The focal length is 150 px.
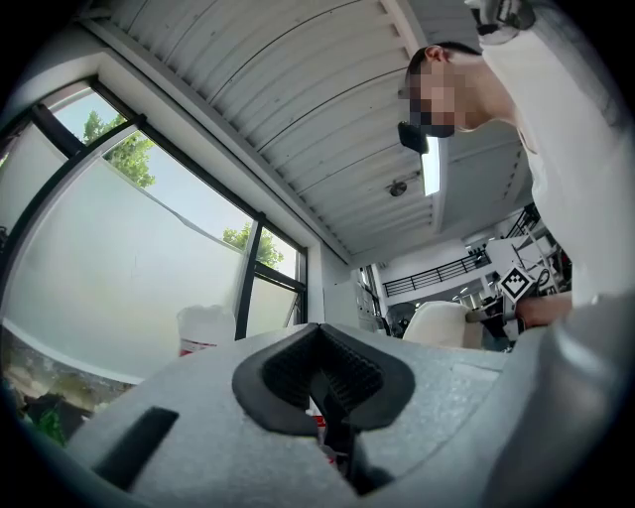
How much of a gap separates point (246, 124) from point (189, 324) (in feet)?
5.770

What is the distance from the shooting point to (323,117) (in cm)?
118.5

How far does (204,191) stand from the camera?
125.2 cm

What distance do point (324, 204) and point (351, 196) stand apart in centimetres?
40.7

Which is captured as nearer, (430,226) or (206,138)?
(206,138)

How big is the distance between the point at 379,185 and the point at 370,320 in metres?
1.875

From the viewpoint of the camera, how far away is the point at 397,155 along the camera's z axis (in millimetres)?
1488

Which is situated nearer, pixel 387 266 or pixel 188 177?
pixel 188 177

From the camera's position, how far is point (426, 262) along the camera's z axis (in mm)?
6566

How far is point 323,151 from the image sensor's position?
148.8 centimetres

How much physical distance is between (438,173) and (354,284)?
164.6cm

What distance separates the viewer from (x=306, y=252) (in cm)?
247.5

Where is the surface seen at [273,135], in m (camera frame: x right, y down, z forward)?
(-0.460, -1.211, 1.309)

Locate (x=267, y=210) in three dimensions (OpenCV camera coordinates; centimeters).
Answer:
(-63.1, -50.5, 180.8)

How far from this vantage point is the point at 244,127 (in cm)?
119.5

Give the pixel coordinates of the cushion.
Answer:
(437,322)

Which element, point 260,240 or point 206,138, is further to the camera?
point 260,240

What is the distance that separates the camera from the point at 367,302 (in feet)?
6.669
